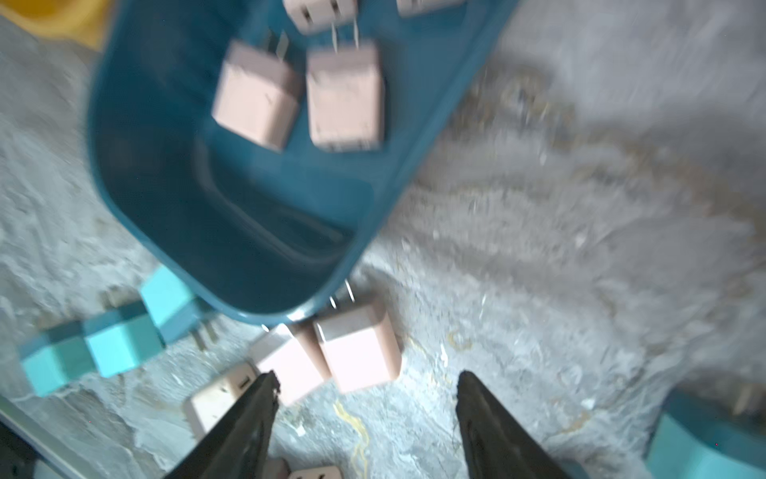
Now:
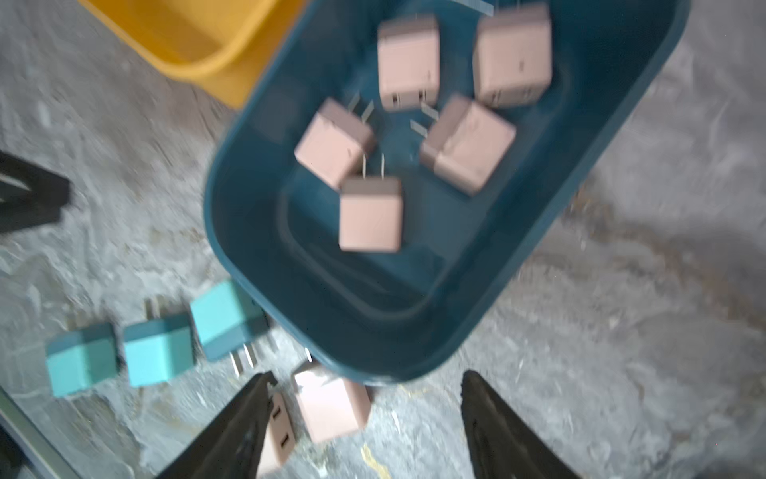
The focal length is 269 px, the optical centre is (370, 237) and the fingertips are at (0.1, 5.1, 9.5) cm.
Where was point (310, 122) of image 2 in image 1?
[219, 75]
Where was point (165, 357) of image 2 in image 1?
[127, 344]
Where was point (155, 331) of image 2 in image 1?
[111, 322]
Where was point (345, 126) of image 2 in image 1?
[259, 69]
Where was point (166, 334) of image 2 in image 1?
[123, 323]
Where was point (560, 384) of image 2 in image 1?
[526, 314]
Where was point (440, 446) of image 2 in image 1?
[409, 392]
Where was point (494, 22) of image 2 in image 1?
out of view
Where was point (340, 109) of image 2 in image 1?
[251, 51]
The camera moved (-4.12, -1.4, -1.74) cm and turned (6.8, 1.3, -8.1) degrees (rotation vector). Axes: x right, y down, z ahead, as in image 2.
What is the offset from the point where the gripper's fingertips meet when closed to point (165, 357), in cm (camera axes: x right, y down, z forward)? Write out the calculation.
Match in image 1: (127, 344)
Lens distortion: small
With the camera's turn undone = (127, 344) rotated by (-6.8, -1.3, 8.1) degrees = (87, 346)
Shift in x = 87 - 165 = -78 px
Pixels from centre = 87 - 370 = -283 px
Depth = (focal length * move right - pixels from centre * move ahead) / shift = (269 * (-4.12) - (-283) * (-1.74)) / (-78) = (-1108.28 - 492.42) / (-78) = -1600.7 / (-78) = 20.5 cm
Right of the camera: about -15.7 cm
Down from the camera: about 8.6 cm
Offset = (right, down, depth) - fingertips = (-15.7, 8.6, 20.5) - (0.1, 5.1, 9.5) = (-15.8, 3.5, 11.0) cm
Between the fingers? no
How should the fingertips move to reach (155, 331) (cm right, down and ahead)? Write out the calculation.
Match in image 1: (111, 322)
Lens distortion: small
With the camera's turn undone = (111, 322) rotated by (-6.8, -1.3, 8.1) degrees = (76, 320)
Shift in x = 76 - 155 = -79 px
Pixels from centre = 76 - 370 = -294 px
Depth = (focal length * move right - pixels from centre * move ahead) / shift = (269 * (-4.12) - (-294) * (-1.74)) / (-79) = (-1108.28 - 511.56) / (-79) = -1619.84 / (-79) = 20.5 cm
Right of the camera: about -16.5 cm
Down from the camera: about 6.7 cm
Offset = (right, down, depth) - fingertips = (-16.5, 6.7, 20.5) - (0.1, 5.1, 9.5) = (-16.6, 1.6, 11.0) cm
Between the fingers? no
